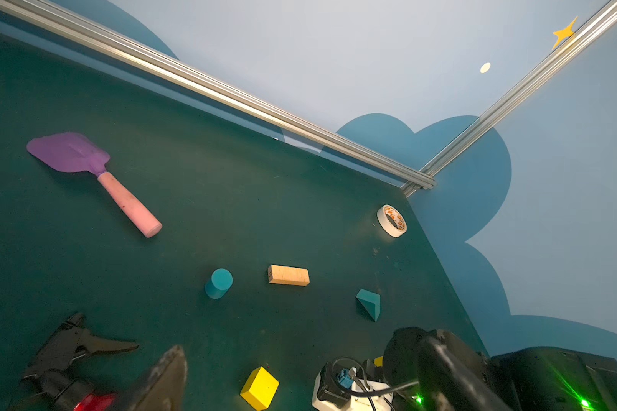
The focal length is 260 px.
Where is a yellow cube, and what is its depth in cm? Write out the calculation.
Position in the image: (258, 390)
Edge pixels: (246, 381), (273, 396)
Size in pixels = sqrt((273 - 246)^2 + (396 - 381)^2) = 31 px
True size ≈ 3.6 cm
Distance from the camera = focal length * true size / size in pixels = 260 * 3.6 / 31 = 30.2 cm
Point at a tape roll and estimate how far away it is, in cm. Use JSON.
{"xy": [386, 212], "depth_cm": 78.3}
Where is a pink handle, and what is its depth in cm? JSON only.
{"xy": [149, 224], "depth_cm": 34.7}
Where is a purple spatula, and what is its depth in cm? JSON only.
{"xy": [66, 151], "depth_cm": 34.3}
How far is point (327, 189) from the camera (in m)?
0.68
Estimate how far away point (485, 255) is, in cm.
76.9
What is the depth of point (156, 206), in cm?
39.3
